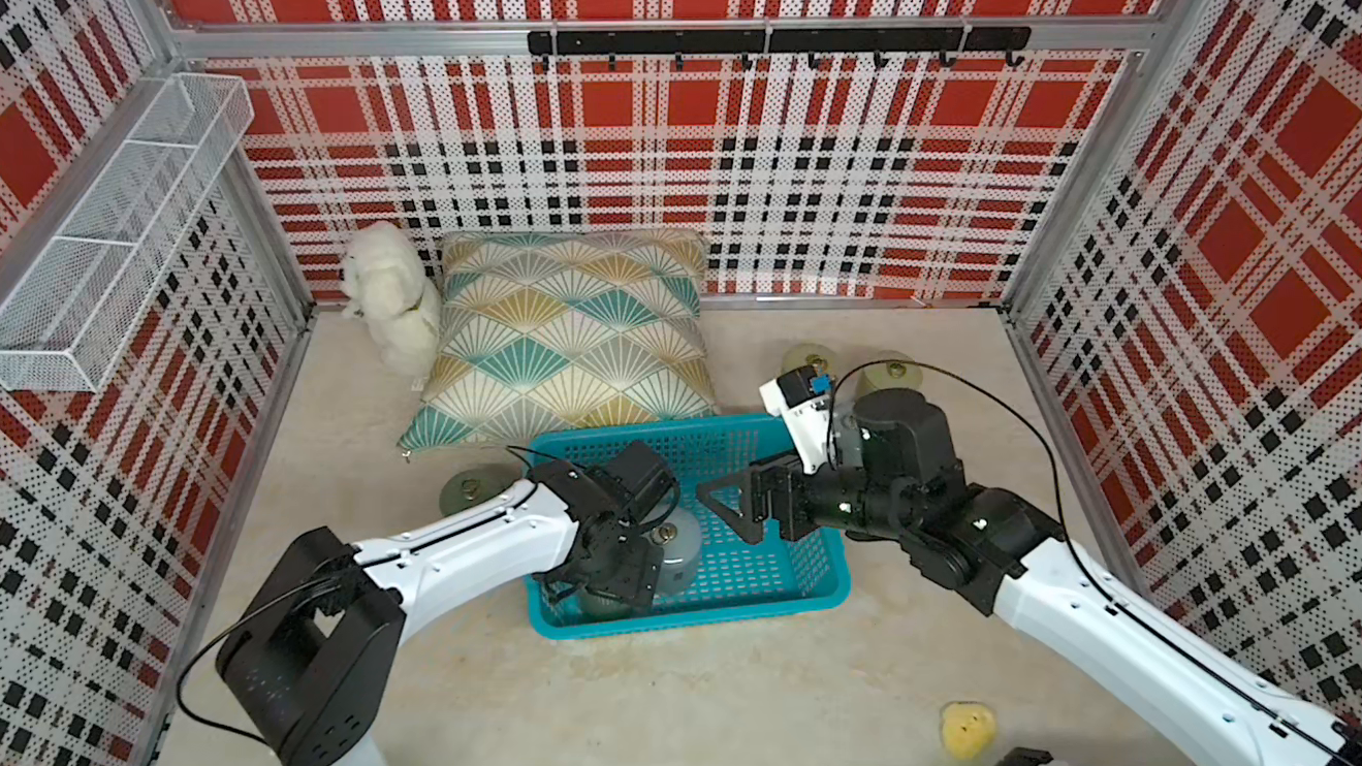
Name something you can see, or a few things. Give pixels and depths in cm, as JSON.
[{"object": "yellow sponge toy", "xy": [965, 727], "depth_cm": 80.1}]
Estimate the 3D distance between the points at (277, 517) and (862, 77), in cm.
96.4
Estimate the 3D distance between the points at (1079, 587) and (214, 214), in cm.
109.3
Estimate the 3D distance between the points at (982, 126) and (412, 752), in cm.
106.9
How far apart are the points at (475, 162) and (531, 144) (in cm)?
8.8
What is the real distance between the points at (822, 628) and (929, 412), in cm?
42.8
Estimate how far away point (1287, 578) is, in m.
0.77
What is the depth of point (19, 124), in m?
0.72
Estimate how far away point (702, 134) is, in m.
1.06
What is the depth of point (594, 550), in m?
0.64
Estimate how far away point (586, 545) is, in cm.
63.7
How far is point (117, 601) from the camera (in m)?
0.84
